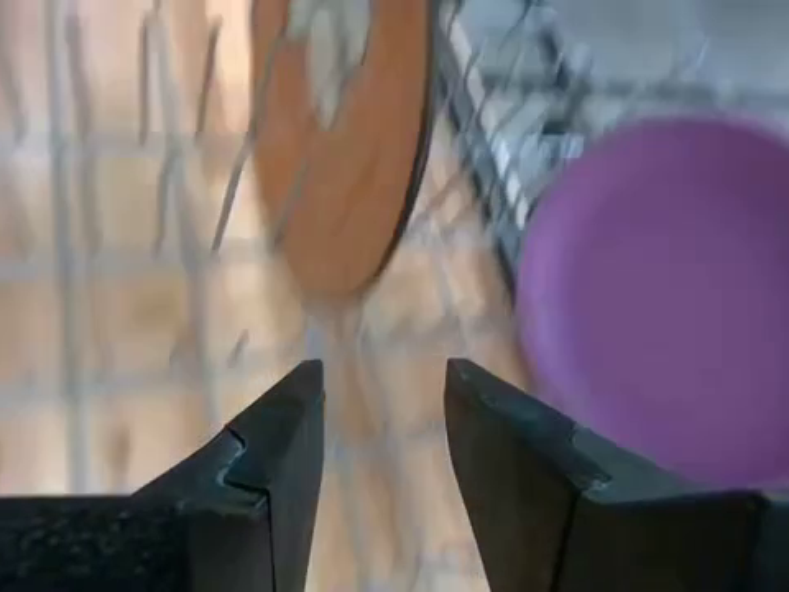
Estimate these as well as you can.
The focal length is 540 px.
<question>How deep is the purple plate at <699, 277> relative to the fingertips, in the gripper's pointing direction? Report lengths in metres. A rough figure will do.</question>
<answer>About 0.16 metres.</answer>
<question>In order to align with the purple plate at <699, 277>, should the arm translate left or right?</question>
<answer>Right.</answer>
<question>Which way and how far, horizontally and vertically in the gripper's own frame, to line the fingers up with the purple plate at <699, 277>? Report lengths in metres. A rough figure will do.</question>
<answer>Right: 0.16 metres, then down: 0.03 metres.</answer>
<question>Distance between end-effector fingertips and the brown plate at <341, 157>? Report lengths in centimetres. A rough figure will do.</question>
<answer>About 16 centimetres.</answer>
